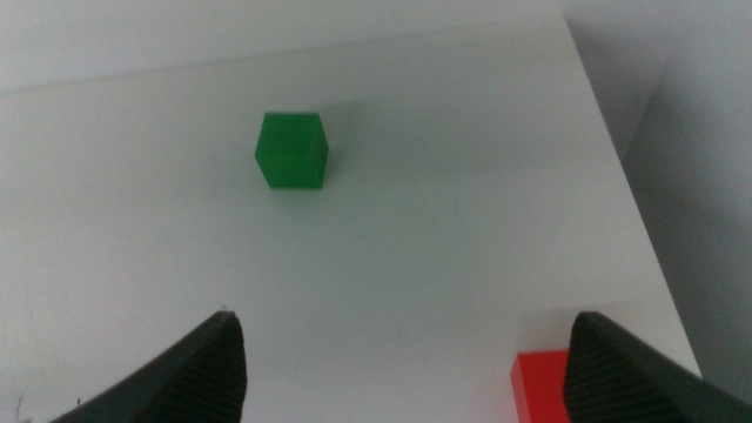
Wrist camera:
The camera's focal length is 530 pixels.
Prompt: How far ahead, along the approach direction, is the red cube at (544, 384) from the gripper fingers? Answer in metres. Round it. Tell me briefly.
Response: Roughly 0.18 m.

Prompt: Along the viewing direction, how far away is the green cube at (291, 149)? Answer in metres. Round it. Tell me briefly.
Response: I'd say 0.47 m.

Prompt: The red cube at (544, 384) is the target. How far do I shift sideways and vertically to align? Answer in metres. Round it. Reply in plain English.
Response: Needs 0.10 m to the right and 0.15 m down to point at the red cube at (544, 384).

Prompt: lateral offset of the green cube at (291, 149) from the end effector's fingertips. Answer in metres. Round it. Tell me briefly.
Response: Around 0.08 m to the left.

